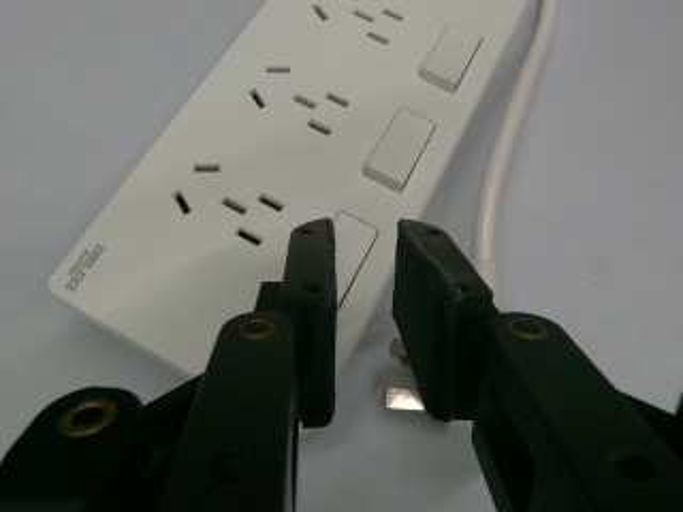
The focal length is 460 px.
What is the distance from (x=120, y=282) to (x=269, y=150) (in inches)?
2.39

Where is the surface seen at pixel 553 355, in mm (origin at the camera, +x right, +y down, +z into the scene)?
(32, 15, 70)

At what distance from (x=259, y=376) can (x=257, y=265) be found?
0.073 meters

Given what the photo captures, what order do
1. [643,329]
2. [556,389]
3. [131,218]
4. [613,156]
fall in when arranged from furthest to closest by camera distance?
1. [613,156]
2. [643,329]
3. [131,218]
4. [556,389]

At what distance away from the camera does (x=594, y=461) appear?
0.170 ft

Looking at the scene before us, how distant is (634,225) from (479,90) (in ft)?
0.254

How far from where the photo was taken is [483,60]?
16.7 cm

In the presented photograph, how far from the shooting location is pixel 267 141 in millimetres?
149

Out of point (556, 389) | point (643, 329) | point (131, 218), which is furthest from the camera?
point (643, 329)

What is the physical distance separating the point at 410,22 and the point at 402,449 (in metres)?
0.149

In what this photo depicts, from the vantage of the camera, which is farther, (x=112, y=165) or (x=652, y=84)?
(x=652, y=84)

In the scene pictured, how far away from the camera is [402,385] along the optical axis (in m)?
0.150

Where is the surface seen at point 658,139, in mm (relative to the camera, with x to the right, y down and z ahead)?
(127, -47, 187)

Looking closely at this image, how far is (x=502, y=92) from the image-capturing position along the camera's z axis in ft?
0.609

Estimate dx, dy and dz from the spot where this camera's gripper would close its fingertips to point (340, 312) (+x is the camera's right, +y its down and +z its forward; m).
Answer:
(-0.008, 0.010, 0.020)

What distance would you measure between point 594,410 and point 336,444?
9.8 cm

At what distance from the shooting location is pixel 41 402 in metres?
0.140

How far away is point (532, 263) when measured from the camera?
0.537ft

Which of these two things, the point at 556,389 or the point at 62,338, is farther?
the point at 62,338

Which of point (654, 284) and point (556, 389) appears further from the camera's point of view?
point (654, 284)

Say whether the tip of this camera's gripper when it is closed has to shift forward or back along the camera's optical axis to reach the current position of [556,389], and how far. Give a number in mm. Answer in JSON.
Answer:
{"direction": "back", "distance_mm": 50}

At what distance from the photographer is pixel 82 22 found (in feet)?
0.621

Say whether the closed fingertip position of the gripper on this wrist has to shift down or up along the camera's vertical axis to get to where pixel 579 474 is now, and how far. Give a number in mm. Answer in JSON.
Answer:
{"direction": "down", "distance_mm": 17}

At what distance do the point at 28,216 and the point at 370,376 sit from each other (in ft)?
0.431

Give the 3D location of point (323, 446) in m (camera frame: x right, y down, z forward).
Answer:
(-0.006, 0.059, 0.142)

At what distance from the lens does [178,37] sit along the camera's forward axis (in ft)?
0.625

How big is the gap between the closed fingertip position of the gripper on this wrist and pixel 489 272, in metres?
0.048
